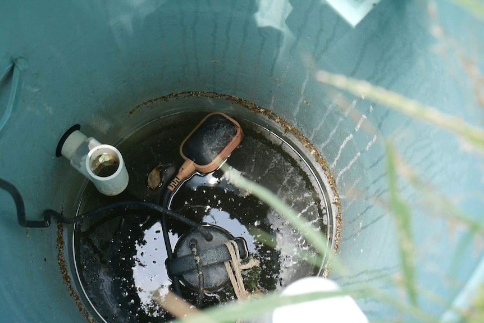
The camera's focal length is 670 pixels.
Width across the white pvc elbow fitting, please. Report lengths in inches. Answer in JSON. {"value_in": 2.4}
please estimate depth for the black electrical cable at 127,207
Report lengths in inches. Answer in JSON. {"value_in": 43.3}
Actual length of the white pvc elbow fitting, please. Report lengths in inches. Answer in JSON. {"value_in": 4.8}
